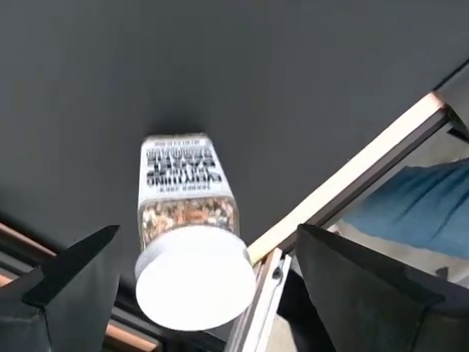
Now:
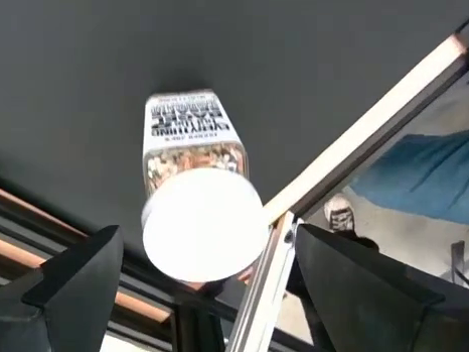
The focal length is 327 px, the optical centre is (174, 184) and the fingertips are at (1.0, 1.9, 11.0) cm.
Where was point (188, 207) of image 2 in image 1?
[181, 263]
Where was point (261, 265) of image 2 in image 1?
[249, 302]
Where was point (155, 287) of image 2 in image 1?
[143, 320]
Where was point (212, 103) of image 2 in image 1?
[206, 150]
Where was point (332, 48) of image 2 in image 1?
[323, 98]
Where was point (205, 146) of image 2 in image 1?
[199, 200]
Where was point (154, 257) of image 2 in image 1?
[145, 308]
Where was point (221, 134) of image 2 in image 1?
[214, 187]
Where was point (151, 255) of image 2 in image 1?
[142, 305]
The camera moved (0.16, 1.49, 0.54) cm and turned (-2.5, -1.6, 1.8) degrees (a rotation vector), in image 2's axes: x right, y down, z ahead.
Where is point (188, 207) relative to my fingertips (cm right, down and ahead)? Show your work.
Same point in image 1: (181, 263)
Lens distortion: small
Corrected for the turn = (181, 263) rotated by (2.5, 1.6, -1.8) degrees = (192, 248)
Disparity in y = 248 - 207 = 41 px
Pixels from centre = 248 - 184 = 64 px
Depth = (focal length · move down - pixels from centre · move ahead) / disparity = (327 · 1.49 - 64 · 0.54) / 41 = (487.23 - 34.56) / 41 = 452.67 / 41 = 11.0 cm
Right of the camera = (x - centre x) · depth / focal length = (188 - 174) · 11.0 / 327 = 0.5 cm
Down from the camera = (y - centre y) · depth / focal length = (207 - 184) · 11.0 / 327 = 0.8 cm
From the fingertips = (right, down, depth) - fingertips = (0.5, 0.8, 11.0) - (1.0, 1.9, 11.0) = (-0.5, -1.1, 0.0) cm
Would closing now pinch that exact spot? maybe
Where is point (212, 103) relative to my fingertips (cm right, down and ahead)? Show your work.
Same point in image 1: (206, 150)
Lens distortion: small
Corrected for the turn = (206, 150) rotated by (2.5, 1.6, -1.8) degrees = (214, 134)
Disparity in y = 134 - 103 = 31 px
Pixels from centre = 134 - 184 = -50 px
Depth = (focal length · move down - pixels from centre · move ahead) / disparity = (327 · 1.49 - (-50) · 0.54) / 31 = (487.23 - (-27)) / 31 = 514.23 / 31 = 16.6 cm
Right of the camera = (x - centre x) · depth / focal length = (212 - 174) · 16.6 / 327 = 1.9 cm
Down from the camera = (y - centre y) · depth / focal length = (103 - 184) · 16.6 / 327 = -4.1 cm
From the fingertips = (right, down, depth) - fingertips = (1.9, -4.1, 16.6) - (1.0, 1.9, 11.0) = (0.9, -6.0, 5.6) cm
Would closing now pinch that exact spot? no
